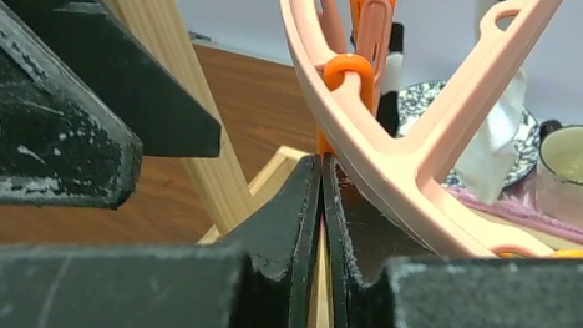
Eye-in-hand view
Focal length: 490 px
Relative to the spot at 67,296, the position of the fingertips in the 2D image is higher.
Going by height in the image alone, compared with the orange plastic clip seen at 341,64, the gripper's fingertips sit lower.
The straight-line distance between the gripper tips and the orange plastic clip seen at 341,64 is 4.2 centimetres.
